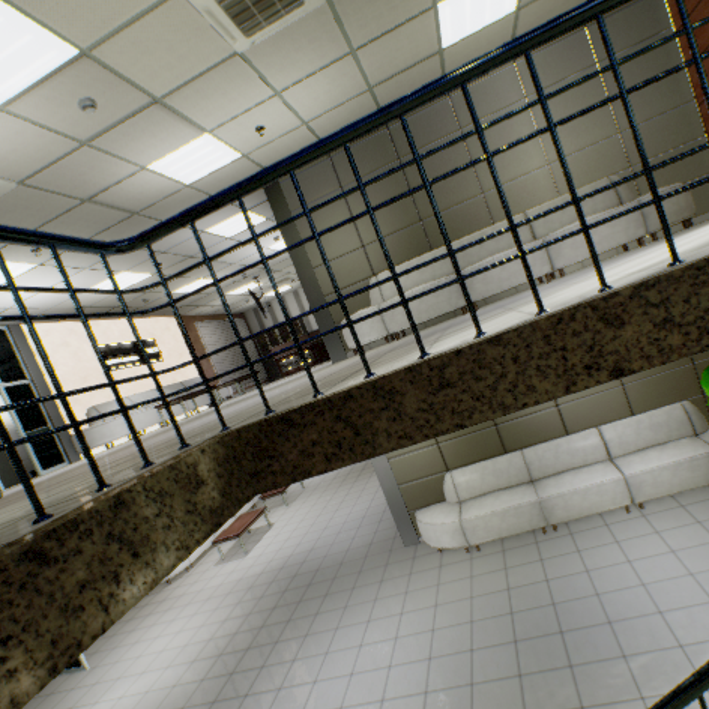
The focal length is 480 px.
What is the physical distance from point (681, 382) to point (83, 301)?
11.8m

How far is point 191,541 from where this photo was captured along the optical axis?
5.28 ft

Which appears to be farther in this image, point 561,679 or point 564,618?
point 564,618

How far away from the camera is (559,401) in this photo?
24.6 feet

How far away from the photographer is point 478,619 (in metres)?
5.62

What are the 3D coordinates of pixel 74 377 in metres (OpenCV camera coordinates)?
(-6.73, 0.61, 11.80)

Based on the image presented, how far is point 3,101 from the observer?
455 cm

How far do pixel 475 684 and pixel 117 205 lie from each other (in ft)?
25.2

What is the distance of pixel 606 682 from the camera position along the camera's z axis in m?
4.07

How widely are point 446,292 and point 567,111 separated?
314 centimetres

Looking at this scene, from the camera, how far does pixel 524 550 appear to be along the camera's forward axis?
22.1 ft

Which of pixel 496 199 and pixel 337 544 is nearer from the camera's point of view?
pixel 496 199

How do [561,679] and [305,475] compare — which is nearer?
[305,475]

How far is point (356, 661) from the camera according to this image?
5.72 meters

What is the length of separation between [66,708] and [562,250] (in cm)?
1015

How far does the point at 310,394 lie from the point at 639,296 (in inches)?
61.5

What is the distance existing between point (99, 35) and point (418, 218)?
471 cm

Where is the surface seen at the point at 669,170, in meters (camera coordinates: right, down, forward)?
(4.46, -2.57, 6.87)

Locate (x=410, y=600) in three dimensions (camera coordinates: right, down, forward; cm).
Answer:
(81, 353, 660)

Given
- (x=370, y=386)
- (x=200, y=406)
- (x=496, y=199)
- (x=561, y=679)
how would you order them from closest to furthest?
1. (x=370, y=386)
2. (x=561, y=679)
3. (x=496, y=199)
4. (x=200, y=406)

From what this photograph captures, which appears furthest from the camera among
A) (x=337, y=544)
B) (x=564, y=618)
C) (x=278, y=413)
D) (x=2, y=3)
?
(x=337, y=544)

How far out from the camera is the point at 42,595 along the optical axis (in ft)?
3.62

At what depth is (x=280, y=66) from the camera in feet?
18.2
